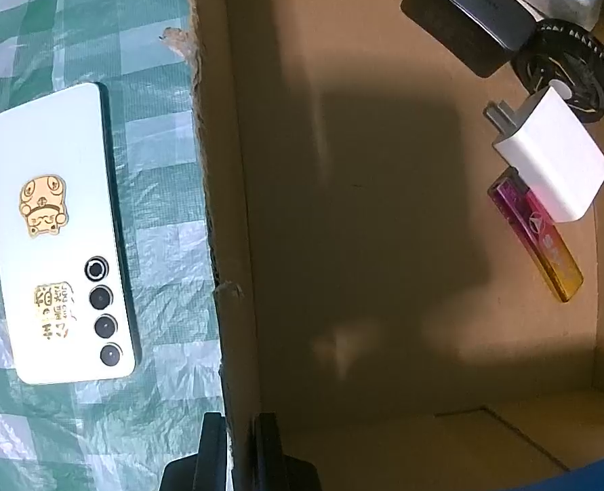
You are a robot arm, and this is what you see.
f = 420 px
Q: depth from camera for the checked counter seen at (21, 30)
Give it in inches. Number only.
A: 7.9
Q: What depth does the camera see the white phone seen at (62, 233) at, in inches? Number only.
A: 7.6
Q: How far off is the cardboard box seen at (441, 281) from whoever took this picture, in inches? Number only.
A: 8.4
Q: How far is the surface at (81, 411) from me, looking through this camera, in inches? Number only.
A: 7.6
